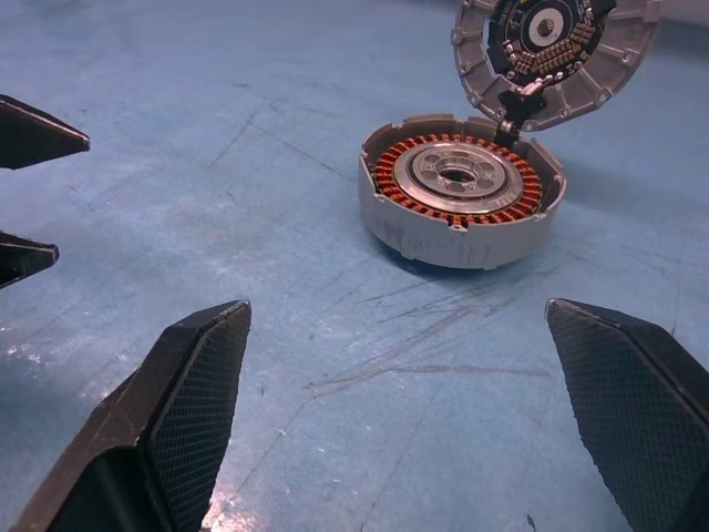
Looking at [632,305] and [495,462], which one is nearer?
[495,462]

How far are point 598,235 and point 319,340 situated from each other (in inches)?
5.91

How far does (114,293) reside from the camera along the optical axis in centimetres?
18.5

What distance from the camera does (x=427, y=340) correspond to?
0.171 metres

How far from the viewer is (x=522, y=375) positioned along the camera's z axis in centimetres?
16.1

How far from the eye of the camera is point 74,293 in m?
0.184

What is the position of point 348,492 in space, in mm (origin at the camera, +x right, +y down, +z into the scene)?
(-1, 68, 131)

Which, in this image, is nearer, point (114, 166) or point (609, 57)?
point (609, 57)

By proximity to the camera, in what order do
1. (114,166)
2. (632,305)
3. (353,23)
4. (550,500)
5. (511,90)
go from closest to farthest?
(550,500), (632,305), (511,90), (114,166), (353,23)

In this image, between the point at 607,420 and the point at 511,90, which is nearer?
the point at 607,420

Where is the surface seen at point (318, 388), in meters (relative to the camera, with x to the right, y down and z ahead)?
(-0.012, 0.043, 0.155)

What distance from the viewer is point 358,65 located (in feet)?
1.214

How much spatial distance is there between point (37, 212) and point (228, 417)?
20.1cm

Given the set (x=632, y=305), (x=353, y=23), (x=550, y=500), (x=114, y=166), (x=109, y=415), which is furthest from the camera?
(x=353, y=23)

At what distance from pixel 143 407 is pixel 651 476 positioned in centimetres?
7.7

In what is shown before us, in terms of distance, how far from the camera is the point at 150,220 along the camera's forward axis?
22.0 centimetres

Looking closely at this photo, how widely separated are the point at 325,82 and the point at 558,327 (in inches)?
11.97

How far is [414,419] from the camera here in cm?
14.8

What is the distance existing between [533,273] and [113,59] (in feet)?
1.264

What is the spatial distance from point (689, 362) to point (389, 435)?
9.5 centimetres

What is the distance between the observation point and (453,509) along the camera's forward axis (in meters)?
0.128

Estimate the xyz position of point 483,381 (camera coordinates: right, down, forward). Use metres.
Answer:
(0.048, 0.042, 0.158)

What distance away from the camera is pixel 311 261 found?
202 mm
